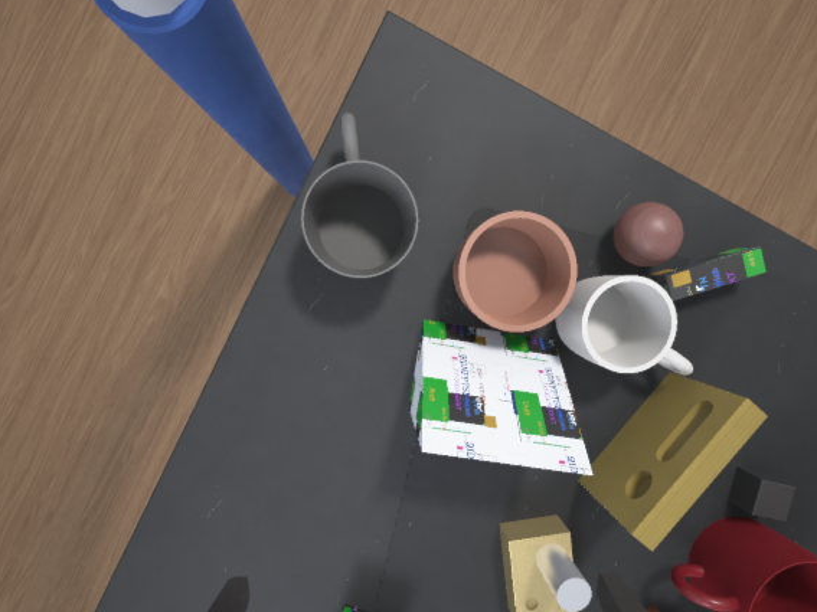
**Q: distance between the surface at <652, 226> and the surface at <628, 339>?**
roughly 0.10 m

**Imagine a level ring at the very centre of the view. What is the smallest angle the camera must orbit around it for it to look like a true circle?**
roughly 6°

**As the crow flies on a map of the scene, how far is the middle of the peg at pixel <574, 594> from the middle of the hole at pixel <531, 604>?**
roughly 0.04 m

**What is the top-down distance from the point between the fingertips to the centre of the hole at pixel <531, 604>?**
roughly 0.23 m

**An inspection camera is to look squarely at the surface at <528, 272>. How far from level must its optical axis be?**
roughly 90°

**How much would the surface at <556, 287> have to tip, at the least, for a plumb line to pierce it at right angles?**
roughly 86°

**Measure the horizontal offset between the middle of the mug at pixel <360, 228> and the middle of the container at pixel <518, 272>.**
roughly 0.12 m

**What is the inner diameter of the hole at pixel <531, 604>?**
roughly 0.01 m

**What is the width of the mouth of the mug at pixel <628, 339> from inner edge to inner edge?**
roughly 0.06 m

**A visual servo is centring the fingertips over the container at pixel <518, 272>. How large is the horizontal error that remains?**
roughly 0.12 m

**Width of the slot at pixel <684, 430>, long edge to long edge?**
roughly 0.02 m

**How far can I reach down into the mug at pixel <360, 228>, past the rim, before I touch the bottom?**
roughly 0.06 m

